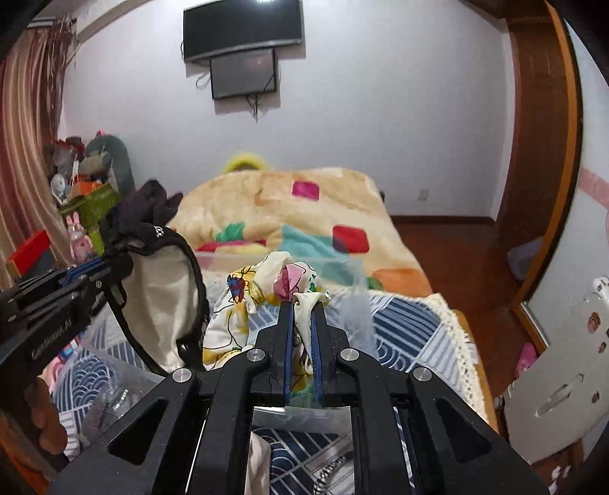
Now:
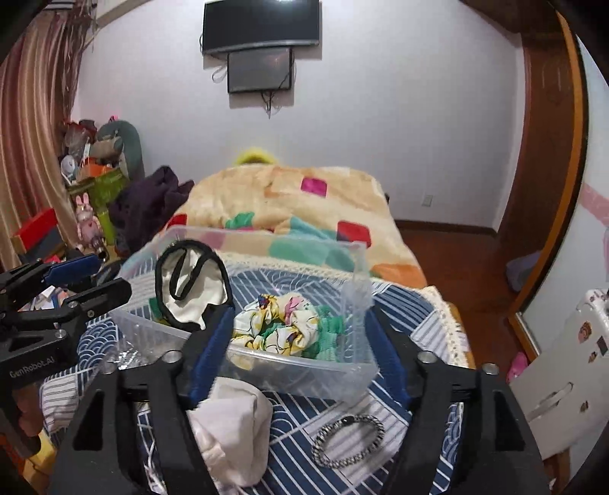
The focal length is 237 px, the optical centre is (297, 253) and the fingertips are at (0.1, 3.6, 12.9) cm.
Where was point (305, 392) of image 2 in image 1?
[305, 427]
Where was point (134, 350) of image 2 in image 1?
[124, 387]
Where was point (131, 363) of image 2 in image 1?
[122, 401]
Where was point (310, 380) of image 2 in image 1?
[310, 415]
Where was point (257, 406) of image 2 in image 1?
[252, 450]
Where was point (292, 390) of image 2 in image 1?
[291, 426]
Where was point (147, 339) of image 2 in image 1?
[133, 380]
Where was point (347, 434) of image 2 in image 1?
[351, 469]
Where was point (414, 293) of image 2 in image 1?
[418, 304]
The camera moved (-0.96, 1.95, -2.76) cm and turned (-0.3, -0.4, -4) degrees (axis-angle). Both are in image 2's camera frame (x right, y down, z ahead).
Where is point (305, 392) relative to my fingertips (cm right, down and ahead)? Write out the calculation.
In image 1: (305, 427)
Lens distortion: too large to triangulate
Depth ≈ 17.5 cm
Right of the camera ≈ 0.7 cm
Down from the camera ≈ 11.7 cm
From the fingertips = (right, down, depth) − fingertips = (0.7, 11.7, 17.5) − (0.1, 3.6, 12.9) = (0.6, 8.1, 4.6) cm
Is that point where the fingertips would close? no
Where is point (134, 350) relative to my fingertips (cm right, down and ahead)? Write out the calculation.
In image 1: (124, 387)
Lens distortion: too large to triangulate
Depth ≈ 20.1 cm
Right of the camera ≈ -18.4 cm
Down from the camera ≈ 10.9 cm
From the fingertips = (right, down, depth) − fingertips = (-18.4, 10.9, 20.1) − (0.1, 3.6, 12.9) = (-18.5, 7.3, 7.2) cm
Is that point where the fingertips would close? no
